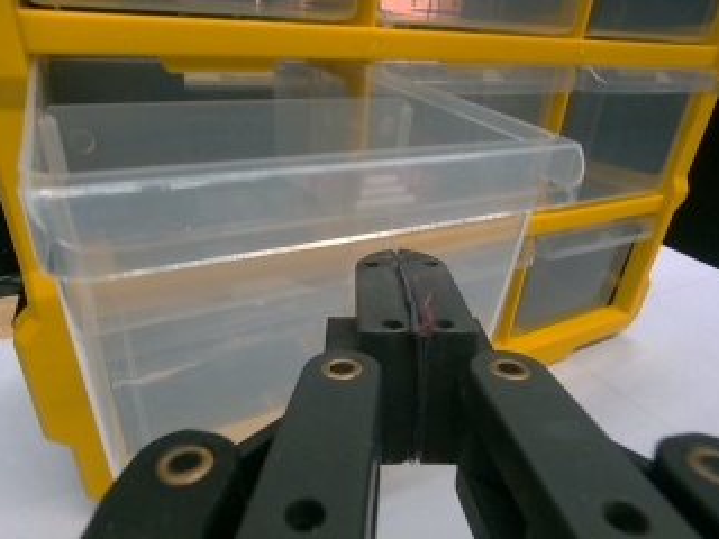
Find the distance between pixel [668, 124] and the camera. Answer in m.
0.315 meters

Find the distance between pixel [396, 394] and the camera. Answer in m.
0.084 meters

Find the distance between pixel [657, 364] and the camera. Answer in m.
0.373 meters

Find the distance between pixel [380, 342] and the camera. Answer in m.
0.083 meters

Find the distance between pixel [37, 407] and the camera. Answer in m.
0.189 meters

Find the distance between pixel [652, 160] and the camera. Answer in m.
0.324 meters

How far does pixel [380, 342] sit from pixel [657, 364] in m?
0.370 meters

